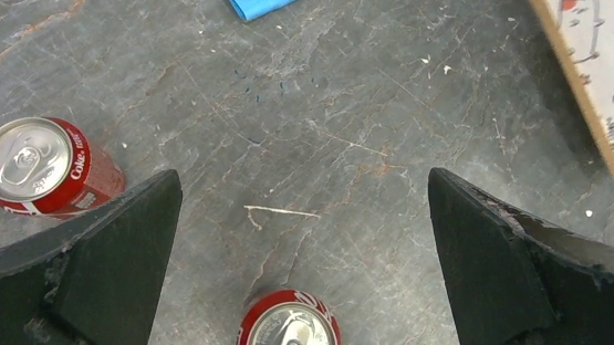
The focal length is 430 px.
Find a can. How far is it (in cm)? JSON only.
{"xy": [40, 168], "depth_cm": 26.4}
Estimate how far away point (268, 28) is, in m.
0.445
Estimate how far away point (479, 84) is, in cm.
45.9
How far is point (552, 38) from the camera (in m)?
0.419
